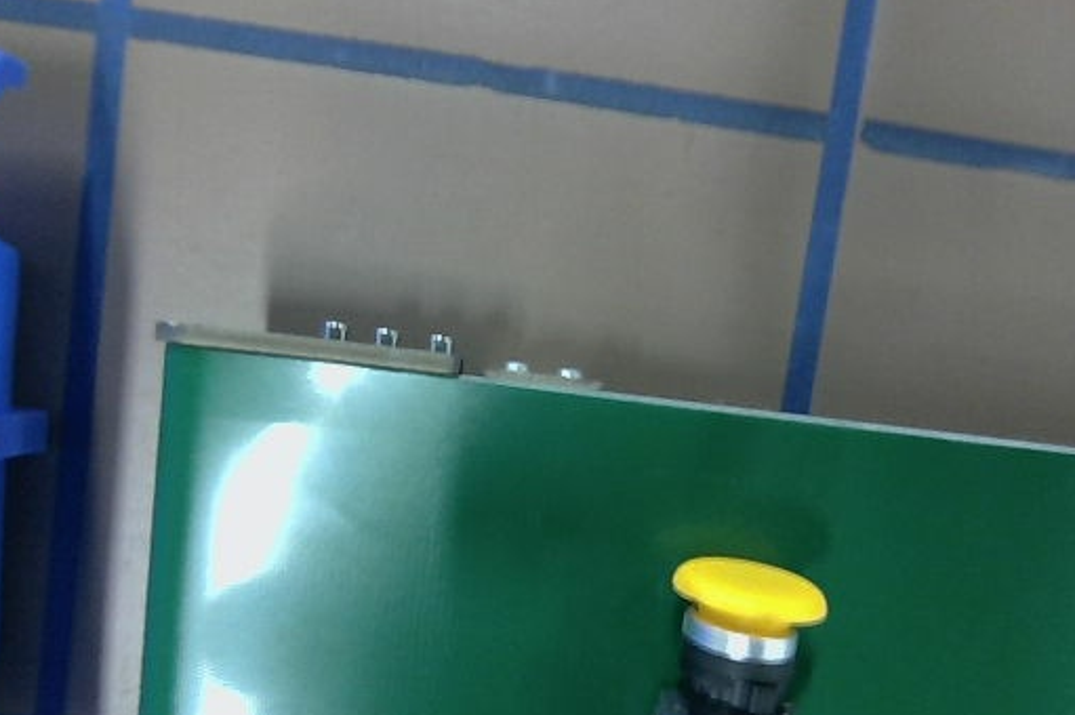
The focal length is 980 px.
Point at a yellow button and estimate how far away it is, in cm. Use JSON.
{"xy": [741, 596], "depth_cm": 25.7}
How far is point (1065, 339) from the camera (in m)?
0.338
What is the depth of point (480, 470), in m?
0.265
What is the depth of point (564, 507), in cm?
26.7
